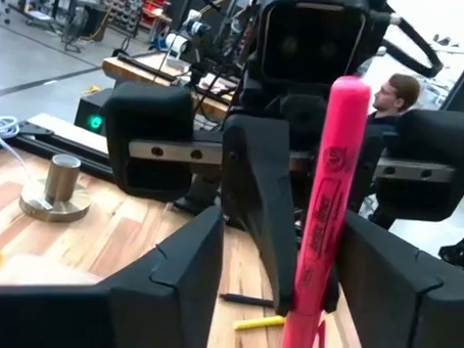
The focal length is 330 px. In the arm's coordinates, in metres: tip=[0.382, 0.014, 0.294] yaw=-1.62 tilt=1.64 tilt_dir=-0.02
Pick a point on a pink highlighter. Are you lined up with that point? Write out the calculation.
Pink highlighter: at (345, 118)
Where the gripper would land if lowered vertically: (267, 255)
Error right in the picture ≈ -0.005 m (as if seen from straight overhead; perspective puts the point's pixel right of the landing spot)
Error up in the picture ≈ -0.029 m (as if seen from straight overhead; perspective puts the point's pixel above the landing spot)
Picture right, in the arm's axes = (cos(yaw), sin(yaw)) = (cos(-1.62), sin(-1.62)) = (-0.049, -0.999)
Picture up, in the arm's axes = (-sin(yaw), cos(yaw)) = (0.999, -0.049)
Move = error right * picture right + error up * picture up = -0.005 * (-0.049, -0.999) + (-0.029) * (0.999, -0.049) = (-0.029, 0.006) m
Goal = tip + move = (0.382, 0.014) + (-0.029, 0.006) = (0.353, 0.020) m
Length of the move = sqrt((-0.029)^2 + 0.006^2) = 0.030 m
Lined up (within 0.02 m)? 0.030 >= 0.02, so no
